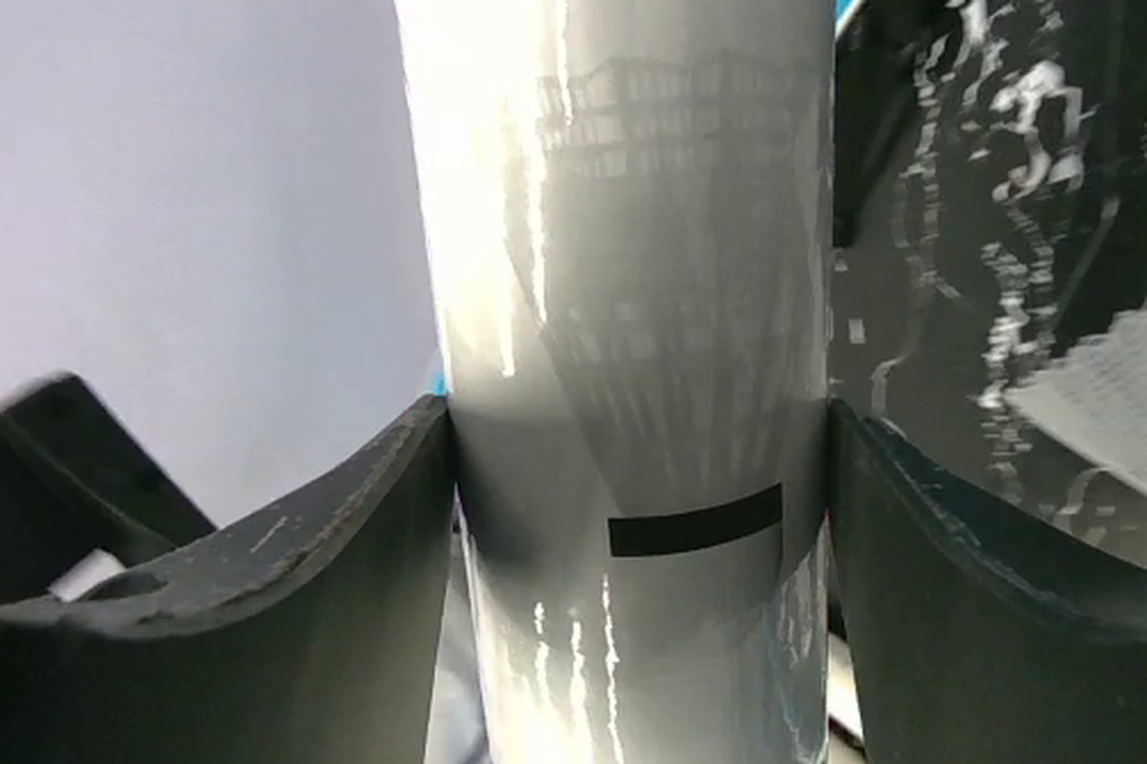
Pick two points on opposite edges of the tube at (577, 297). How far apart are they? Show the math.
Real size ~ 5.4 cm
Opposite edges: (438, 297), (824, 297)
Size in pixels = 824 - 438 = 386 px
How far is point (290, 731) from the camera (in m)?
0.07
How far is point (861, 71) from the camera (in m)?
0.33
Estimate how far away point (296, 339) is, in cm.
72.3
